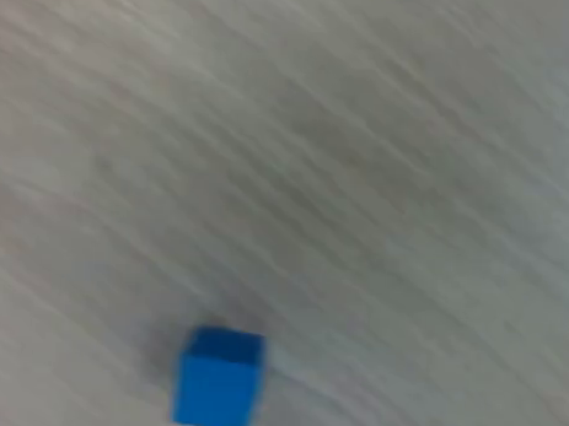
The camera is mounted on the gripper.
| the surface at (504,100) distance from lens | 0.244 m |
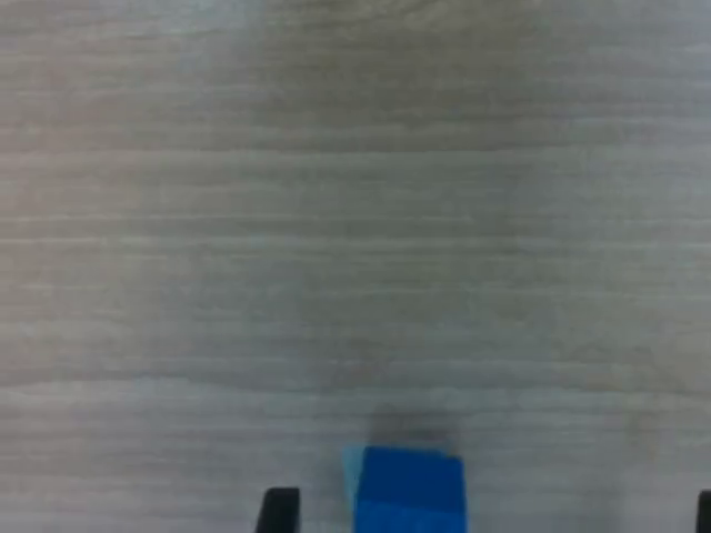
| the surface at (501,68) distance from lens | 0.153 m |
